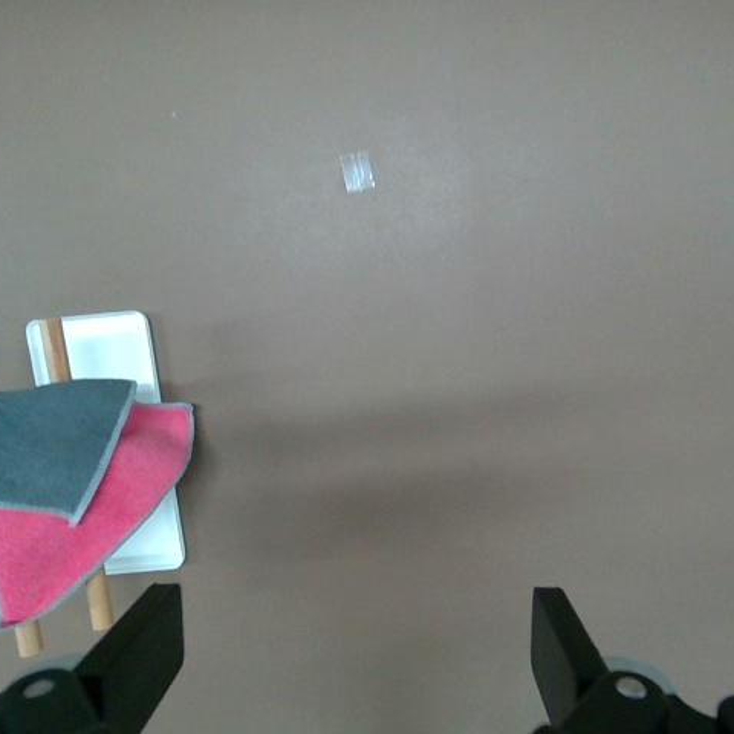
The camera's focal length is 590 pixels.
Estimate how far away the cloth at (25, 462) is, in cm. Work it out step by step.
Real size ≈ 8.4 cm
Opposite edges: (16, 507), (40, 388)
Apparent size = √((40 − 16)² + (507 − 388)²) = 121 px
Depth = focal length × real size / apparent size = 590 × 8.4 / 121 = 41.0 cm
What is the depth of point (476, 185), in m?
0.506
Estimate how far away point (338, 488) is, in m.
0.547
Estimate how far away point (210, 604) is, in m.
0.564
